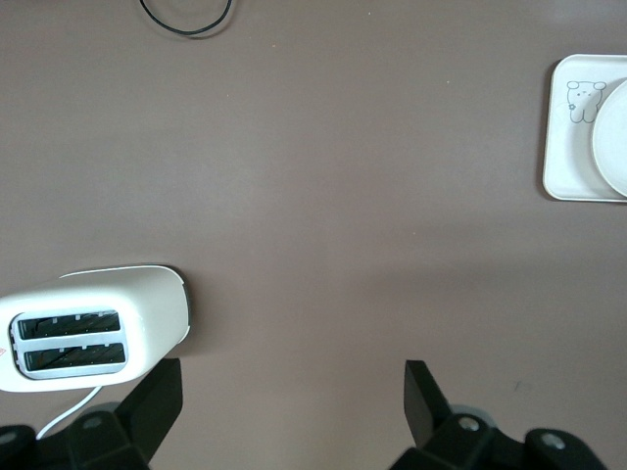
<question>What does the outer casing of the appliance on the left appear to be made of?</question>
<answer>The outer casing appears to be made of glossy white plastic.</answer>
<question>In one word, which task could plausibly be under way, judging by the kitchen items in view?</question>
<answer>Toasting</answer>
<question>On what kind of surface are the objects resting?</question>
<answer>The objects are resting on a plain, smooth, greyish-brown surface that resembles a tabletop.</answer>
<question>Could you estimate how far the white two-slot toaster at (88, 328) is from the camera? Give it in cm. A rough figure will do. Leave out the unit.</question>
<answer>47</answer>
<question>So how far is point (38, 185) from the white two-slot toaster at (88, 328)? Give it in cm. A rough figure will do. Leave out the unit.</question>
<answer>29</answer>
